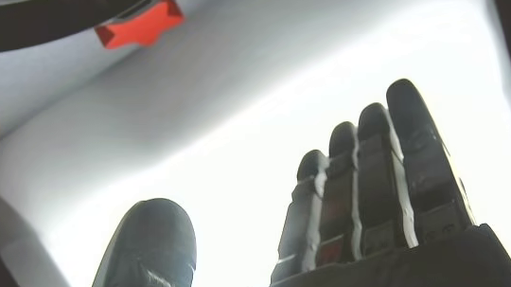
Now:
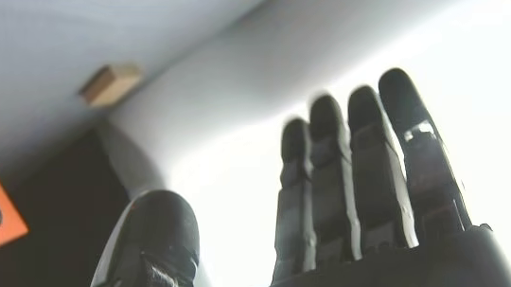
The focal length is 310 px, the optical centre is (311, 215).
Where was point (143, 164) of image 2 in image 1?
[12, 221]
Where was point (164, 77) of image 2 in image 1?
[27, 129]
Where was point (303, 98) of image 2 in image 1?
[182, 145]
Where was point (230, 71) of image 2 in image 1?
[101, 121]
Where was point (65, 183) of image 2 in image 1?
out of view
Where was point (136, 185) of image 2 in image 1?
[8, 241]
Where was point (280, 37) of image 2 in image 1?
[150, 89]
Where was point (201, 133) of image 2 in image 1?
[75, 184]
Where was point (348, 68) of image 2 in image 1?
[222, 118]
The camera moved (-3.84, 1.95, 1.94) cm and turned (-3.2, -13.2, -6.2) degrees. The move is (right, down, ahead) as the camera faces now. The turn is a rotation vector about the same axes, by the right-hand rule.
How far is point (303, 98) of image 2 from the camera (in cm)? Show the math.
In image 1: (182, 145)
Lens distortion: small
Corrected for the turn = (182, 145) rotated by (3.2, 13.2, 6.2) degrees = (267, 122)
Disparity in x = 267 - 303 = -36 px
Pixels from centre = 267 - 311 = -44 px
Depth = (focal length × move right - pixels from centre × move ahead) / disparity = (310 × (-3.84) - (-44) × 1.94) / (-36) = (-1190.4 - (-85.36)) / (-36) = -1105.04 / (-36) = 30.7 cm
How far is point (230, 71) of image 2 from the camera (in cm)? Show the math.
In image 1: (101, 121)
Lens distortion: small
Corrected for the turn = (101, 121) rotated by (3.2, 13.2, 6.2) degrees = (200, 97)
Disparity in x = 200 - 230 = -30 px
Pixels from centre = 200 - 311 = -111 px
Depth = (focal length × move right - pixels from centre × move ahead) / disparity = (310 × (-3.84) - (-111) × 1.94) / (-30) = (-1190.4 - (-215.34)) / (-30) = -975.06 / (-30) = 32.5 cm
